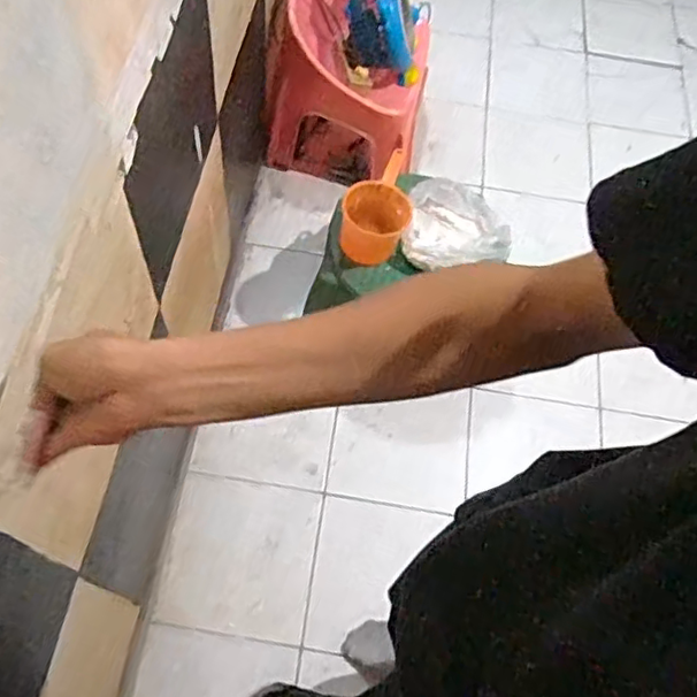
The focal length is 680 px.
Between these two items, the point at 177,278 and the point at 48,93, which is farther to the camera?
the point at 177,278

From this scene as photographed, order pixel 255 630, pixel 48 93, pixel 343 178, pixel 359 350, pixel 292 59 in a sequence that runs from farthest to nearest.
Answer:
pixel 343 178, pixel 292 59, pixel 255 630, pixel 48 93, pixel 359 350

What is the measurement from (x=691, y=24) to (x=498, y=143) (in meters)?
0.830

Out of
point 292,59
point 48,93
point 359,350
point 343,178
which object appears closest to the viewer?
point 359,350

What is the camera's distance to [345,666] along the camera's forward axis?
130.0cm

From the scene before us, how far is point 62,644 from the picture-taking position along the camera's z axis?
1166mm

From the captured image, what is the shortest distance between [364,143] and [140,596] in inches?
43.28

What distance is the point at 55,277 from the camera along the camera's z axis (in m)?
0.621

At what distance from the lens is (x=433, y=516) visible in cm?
142.0

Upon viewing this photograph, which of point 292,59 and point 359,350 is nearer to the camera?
point 359,350

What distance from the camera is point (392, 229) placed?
1302mm

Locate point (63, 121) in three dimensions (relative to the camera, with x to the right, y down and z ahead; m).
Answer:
(-0.250, -0.199, 0.576)

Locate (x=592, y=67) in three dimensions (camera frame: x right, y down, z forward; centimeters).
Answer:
(73.2, -85.5, 206.4)

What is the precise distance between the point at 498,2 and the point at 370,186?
1.236 metres

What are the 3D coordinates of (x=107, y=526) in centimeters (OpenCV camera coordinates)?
(-44.2, 32.0, 123.7)

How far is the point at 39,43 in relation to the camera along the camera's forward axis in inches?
20.32

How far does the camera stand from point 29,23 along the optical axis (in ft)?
1.630

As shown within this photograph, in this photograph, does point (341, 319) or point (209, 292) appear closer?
point (341, 319)

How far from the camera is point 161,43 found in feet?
2.592

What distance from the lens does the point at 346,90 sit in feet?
4.902

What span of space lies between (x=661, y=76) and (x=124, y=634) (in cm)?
205.2

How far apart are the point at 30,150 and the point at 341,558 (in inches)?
41.23

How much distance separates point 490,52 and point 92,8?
1696 mm
